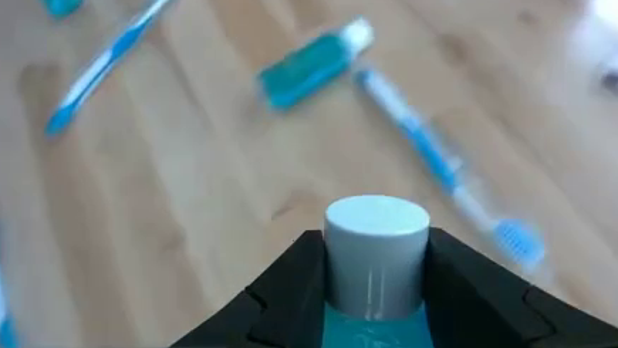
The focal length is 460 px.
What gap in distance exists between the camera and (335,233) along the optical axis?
9.9 cm

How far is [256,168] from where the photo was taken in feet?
1.043

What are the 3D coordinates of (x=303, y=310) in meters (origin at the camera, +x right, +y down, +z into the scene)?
(-0.001, 0.020, 0.069)

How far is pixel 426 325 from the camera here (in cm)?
10.2

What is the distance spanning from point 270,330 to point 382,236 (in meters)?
0.039

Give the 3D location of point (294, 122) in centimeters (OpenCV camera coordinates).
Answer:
(-1.0, -3.7, 33.4)

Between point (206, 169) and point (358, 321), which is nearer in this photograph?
point (358, 321)

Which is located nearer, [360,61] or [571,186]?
[571,186]

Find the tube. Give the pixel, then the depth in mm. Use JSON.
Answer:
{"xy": [372, 296], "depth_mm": 97}

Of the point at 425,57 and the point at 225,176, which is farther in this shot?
the point at 425,57

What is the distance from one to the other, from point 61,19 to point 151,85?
13.7 cm

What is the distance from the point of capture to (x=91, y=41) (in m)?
0.409

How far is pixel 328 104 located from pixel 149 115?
135 millimetres

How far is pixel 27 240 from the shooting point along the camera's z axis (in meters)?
0.314

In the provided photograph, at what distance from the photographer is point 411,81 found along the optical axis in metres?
0.339

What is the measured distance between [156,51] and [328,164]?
18.6cm

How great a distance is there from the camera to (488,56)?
34.1cm

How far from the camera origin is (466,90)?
0.328m
